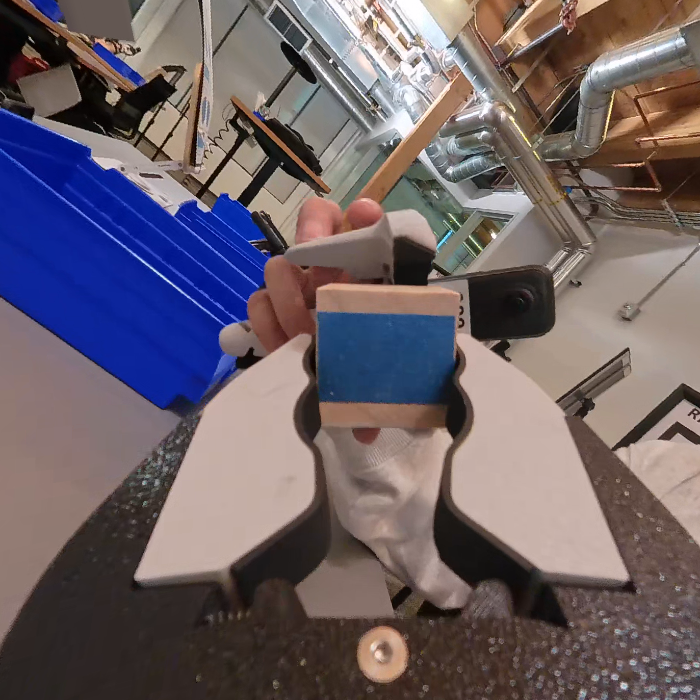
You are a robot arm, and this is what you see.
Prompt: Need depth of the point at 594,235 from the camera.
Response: The distance between the lens and the point at 594,235 is 3660 millimeters.

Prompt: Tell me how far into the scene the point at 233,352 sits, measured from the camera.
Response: In camera coordinates, the point at 233,352 has a depth of 248 millimeters.

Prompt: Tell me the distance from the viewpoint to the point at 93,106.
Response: The camera sees the point at 93,106 at a depth of 3697 millimeters.

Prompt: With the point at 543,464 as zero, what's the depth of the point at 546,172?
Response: How much farther the point at 546,172 is than the point at 543,464 from the camera: 3333 millimeters.

